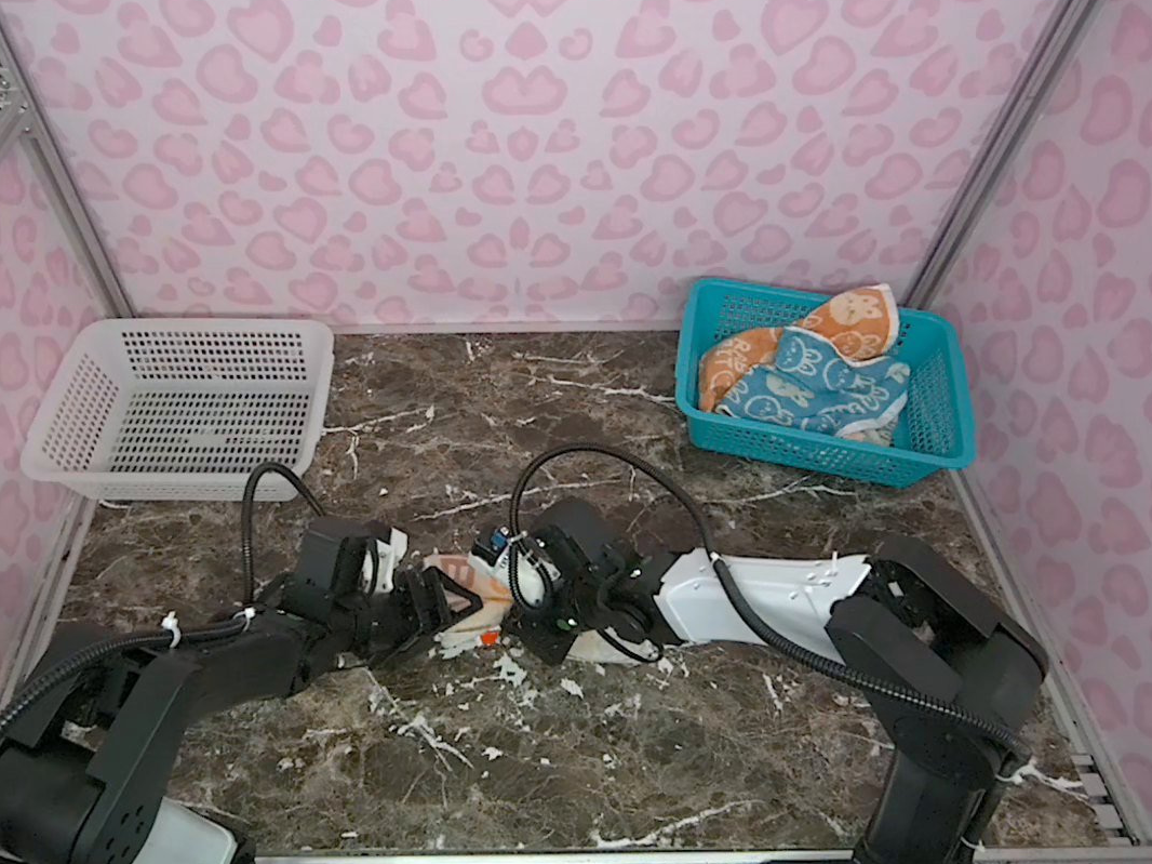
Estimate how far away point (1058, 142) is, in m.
0.952
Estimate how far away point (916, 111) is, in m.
0.999
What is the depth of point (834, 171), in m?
1.068
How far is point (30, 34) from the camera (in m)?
0.919
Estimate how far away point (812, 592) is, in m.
0.543
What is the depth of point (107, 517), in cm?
103.0
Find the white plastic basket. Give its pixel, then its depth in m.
(125, 409), 1.127 m
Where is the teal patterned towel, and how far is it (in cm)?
(807, 382), 111.0 cm
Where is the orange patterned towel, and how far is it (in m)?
(856, 323), 1.093 m
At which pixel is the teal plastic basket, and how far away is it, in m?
(937, 428), 1.018 m
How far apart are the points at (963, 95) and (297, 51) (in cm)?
80.3
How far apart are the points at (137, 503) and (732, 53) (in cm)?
92.0
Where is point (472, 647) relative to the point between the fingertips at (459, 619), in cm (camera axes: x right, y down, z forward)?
1.4, 3.5, 1.4
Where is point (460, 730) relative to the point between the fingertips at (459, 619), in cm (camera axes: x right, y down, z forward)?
0.2, 10.8, -3.8
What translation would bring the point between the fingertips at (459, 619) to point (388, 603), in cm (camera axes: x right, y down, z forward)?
-7.0, -3.8, -8.3
